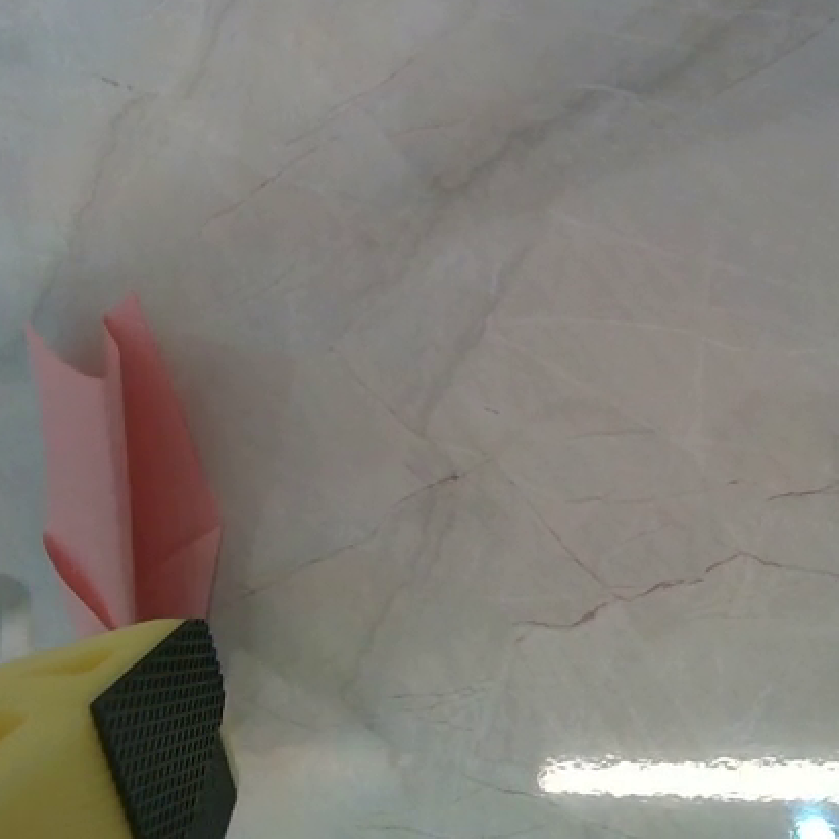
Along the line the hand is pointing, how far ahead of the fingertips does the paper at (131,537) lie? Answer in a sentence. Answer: Depth-wise, along the approach, the paper at (131,537) lies in front of the fingers by 17 cm.
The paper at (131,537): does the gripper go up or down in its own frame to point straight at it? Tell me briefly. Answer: Move the gripper down.
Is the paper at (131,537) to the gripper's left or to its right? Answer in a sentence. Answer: For alignment with the paper at (131,537), the direction of travel is left.
